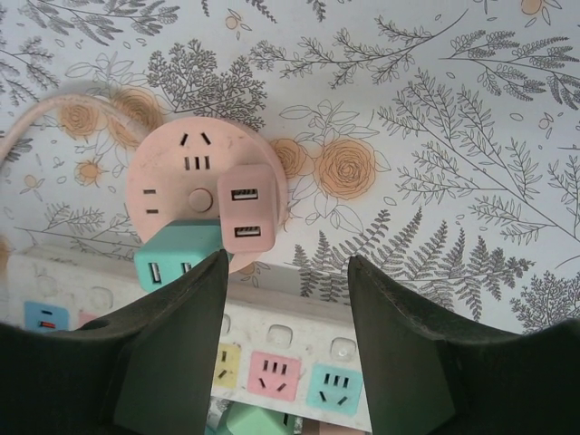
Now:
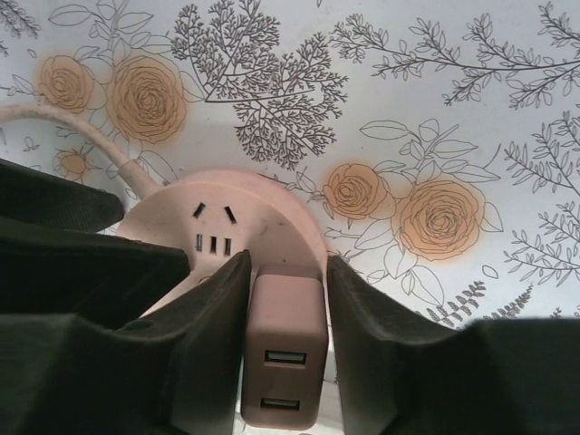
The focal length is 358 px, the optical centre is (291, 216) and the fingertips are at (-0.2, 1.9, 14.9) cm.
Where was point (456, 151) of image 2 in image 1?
[346, 119]
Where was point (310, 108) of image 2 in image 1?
[244, 105]
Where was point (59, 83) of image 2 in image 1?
[75, 116]
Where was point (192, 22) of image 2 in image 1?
[159, 61]
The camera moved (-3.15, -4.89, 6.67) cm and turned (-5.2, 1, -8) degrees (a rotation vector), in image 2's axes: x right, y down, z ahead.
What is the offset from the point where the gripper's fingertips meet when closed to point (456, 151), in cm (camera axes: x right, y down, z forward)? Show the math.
Same point in image 1: (346, 119)
Lens distortion: small
Corrected for the turn = (346, 119) rotated by (5.2, -1, 8) degrees = (357, 92)
Shift in x = 357 - 456 = -99 px
Pixels from centre = 357 - 291 = 66 px
Depth = (focal length × move right - pixels from centre × move ahead) / shift = (358 × (-3.15) - 66 × 6.67) / (-99) = (-1127.7 - 440.22) / (-99) = -1567.92 / (-99) = 15.8 cm
Right of the camera = (x - centre x) × depth / focal length = (456 - 291) × 15.8 / 358 = 7.3 cm
Down from the camera = (y - centre y) × depth / focal length = (151 - 216) × 15.8 / 358 = -2.9 cm
Offset = (right, down, depth) - fingertips = (7.3, -2.9, 15.8) - (-0.2, 1.9, 14.9) = (7.5, -4.8, 0.9) cm
If I closed now, would that point be between the fingertips? no
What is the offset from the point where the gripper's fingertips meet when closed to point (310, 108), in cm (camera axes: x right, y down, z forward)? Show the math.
Same point in image 1: (244, 105)
Lens distortion: small
Corrected for the turn = (244, 105) rotated by (5.2, -1, 8) degrees = (255, 62)
Shift in x = 255 - 310 = -55 px
Pixels from centre = 255 - 291 = -36 px
Depth = (focal length × move right - pixels from centre × move ahead) / shift = (358 × (-3.15) - (-36) × 6.67) / (-55) = (-1127.7 - (-240.12)) / (-55) = -887.58 / (-55) = 16.1 cm
Right of the camera = (x - centre x) × depth / focal length = (310 - 291) × 16.1 / 358 = 0.9 cm
Down from the camera = (y - centre y) × depth / focal length = (108 - 216) × 16.1 / 358 = -4.9 cm
Offset = (right, down, depth) - fingertips = (0.9, -4.9, 16.1) - (-0.2, 1.9, 14.9) = (1.1, -6.8, 1.2) cm
If I closed now, would that point be between the fingertips? no
